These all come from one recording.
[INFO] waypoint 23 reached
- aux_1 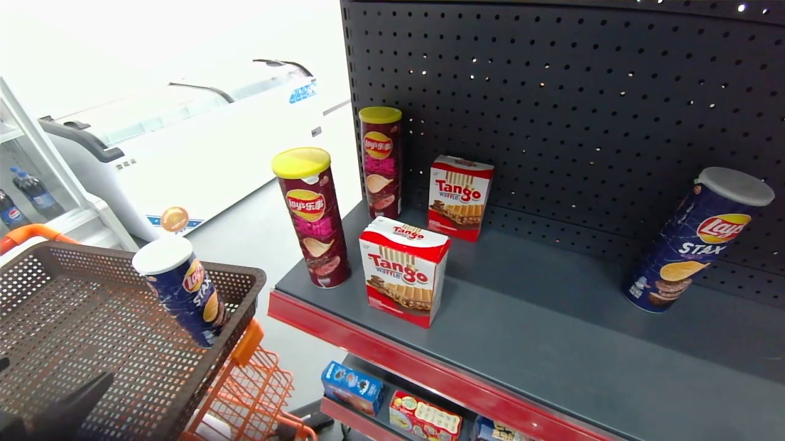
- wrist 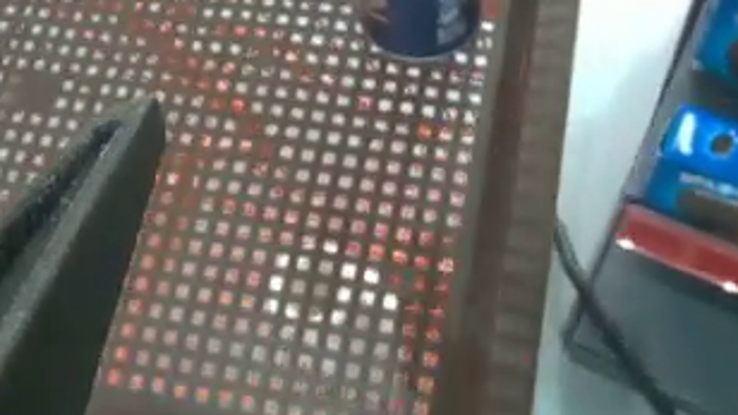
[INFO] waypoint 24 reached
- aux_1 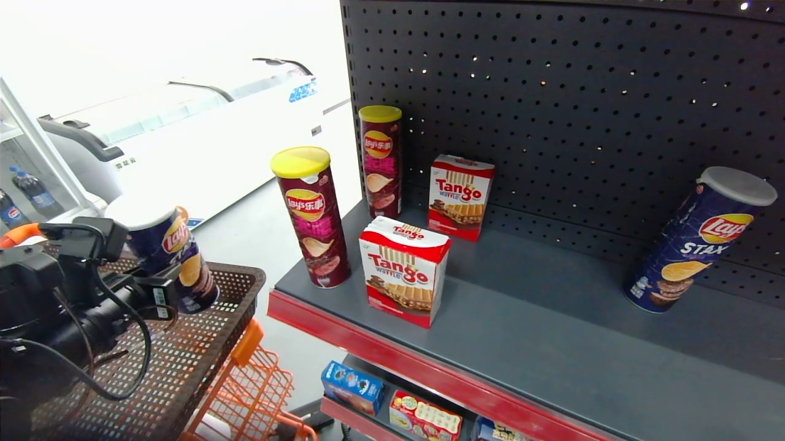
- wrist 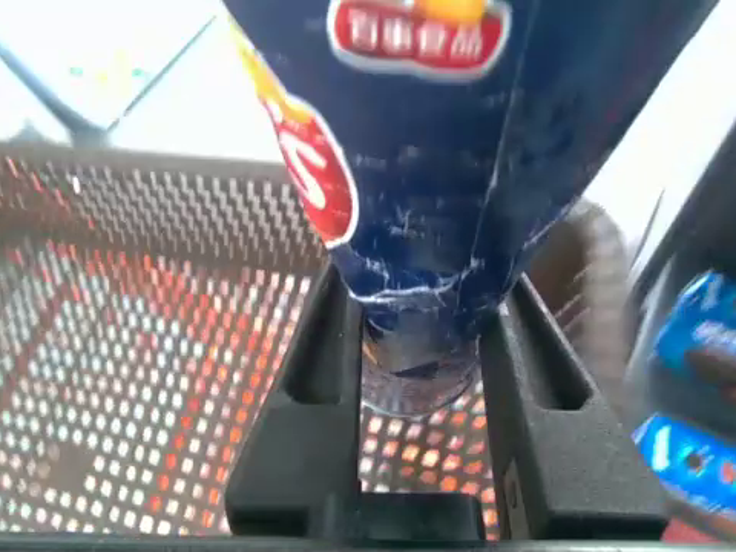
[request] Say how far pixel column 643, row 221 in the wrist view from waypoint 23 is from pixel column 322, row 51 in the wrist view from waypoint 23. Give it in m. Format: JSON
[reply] {"result_m": 0.359}
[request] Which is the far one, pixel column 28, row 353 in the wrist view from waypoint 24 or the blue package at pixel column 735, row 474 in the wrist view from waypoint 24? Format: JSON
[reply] {"result": "blue package at pixel column 735, row 474 in the wrist view from waypoint 24"}
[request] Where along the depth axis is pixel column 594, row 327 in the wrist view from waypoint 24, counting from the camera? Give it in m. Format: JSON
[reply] {"result_m": 0.207}
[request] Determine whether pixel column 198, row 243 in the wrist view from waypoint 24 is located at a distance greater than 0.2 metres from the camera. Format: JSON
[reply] {"result": true}
